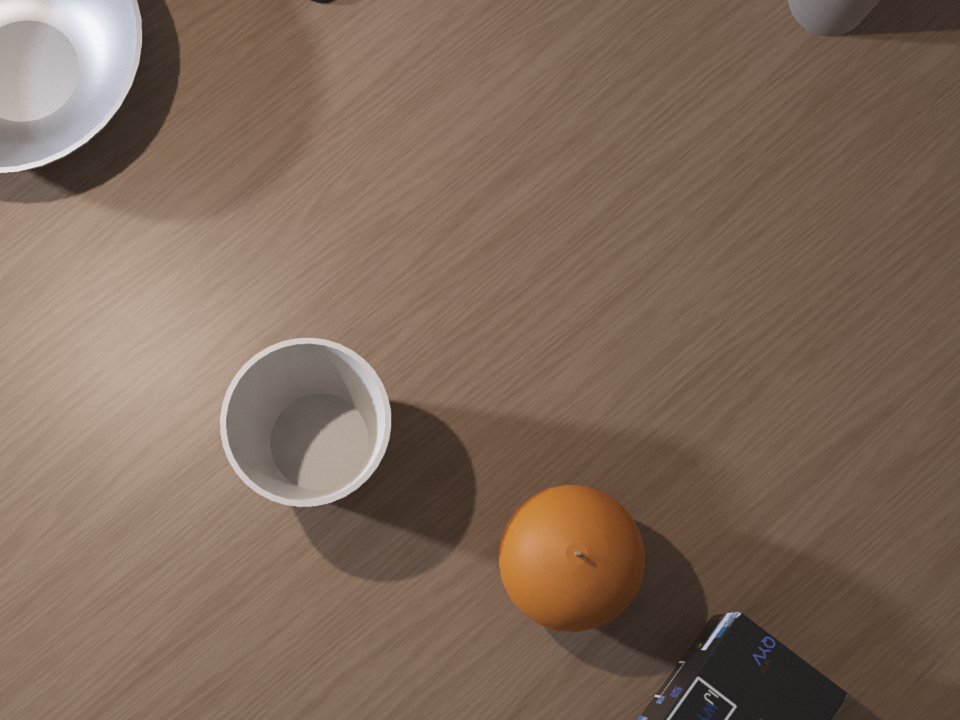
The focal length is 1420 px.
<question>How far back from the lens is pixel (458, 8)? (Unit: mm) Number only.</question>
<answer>844</answer>
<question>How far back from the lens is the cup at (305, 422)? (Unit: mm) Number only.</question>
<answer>789</answer>
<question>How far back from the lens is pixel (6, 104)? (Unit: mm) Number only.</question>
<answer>823</answer>
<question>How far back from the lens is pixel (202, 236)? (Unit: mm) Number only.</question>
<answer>813</answer>
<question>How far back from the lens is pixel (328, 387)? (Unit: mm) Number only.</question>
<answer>782</answer>
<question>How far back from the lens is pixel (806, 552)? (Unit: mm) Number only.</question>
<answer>783</answer>
